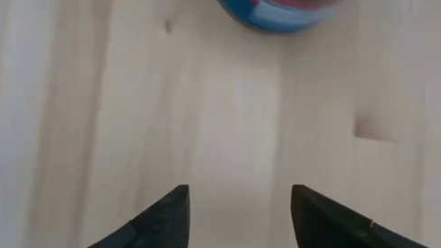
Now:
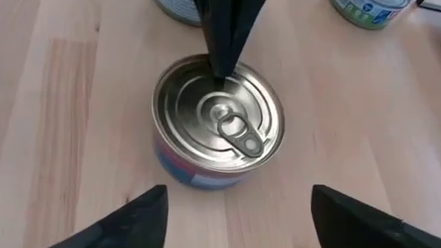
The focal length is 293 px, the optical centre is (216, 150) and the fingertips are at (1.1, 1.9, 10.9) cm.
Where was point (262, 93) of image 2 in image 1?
out of view
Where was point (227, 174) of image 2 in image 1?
[304, 2]
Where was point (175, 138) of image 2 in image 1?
out of view
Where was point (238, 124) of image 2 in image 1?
out of view
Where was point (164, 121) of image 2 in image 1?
out of view
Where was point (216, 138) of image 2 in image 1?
out of view
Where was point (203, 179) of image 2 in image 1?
[269, 9]
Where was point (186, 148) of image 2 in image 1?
out of view
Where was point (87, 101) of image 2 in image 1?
out of view
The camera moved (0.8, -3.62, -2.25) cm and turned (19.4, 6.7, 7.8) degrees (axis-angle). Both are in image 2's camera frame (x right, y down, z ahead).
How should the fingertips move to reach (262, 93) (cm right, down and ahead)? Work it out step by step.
Same point in image 1: out of view, so can't triangulate
Estimated depth ≈ 19.9 cm
Right of the camera = (x - centre x) · depth / focal length = (262 - 216) · 19.9 / 293 = 3.1 cm
Down from the camera = (y - centre y) · depth / focal length = (93 - 150) · 19.9 / 293 = -3.9 cm
From the fingertips = (right, down, depth) - fingertips = (3.1, -3.9, 19.9) - (1.1, 1.9, 10.9) = (2.0, -5.8, 9.0) cm
Between the fingers? no
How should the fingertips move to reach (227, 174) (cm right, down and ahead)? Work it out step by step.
Same point in image 1: (304, 2)
Lens distortion: small
Without the rotation = (304, 2) rotated by (-19.4, -6.7, -7.8) degrees = (249, 107)
Shift in y = 107 - 174 = -67 px
Pixels from centre = 107 - 150 = -43 px
Depth = (focal length · move down - pixels from centre · move ahead) / shift = (293 · (-3.62) - (-43) · (-2.25)) / (-67) = (-1060.66 - 96.75) / (-67) = -1157.41 / (-67) = 17.3 cm
Right of the camera = (x - centre x) · depth / focal length = (227 - 216) · 17.3 / 293 = 0.6 cm
Down from the camera = (y - centre y) · depth / focal length = (174 - 150) · 17.3 / 293 = 1.4 cm
From the fingertips = (right, down, depth) - fingertips = (0.6, 1.4, 17.3) - (1.1, 1.9, 10.9) = (-0.5, -0.5, 6.4) cm
Between the fingers? no
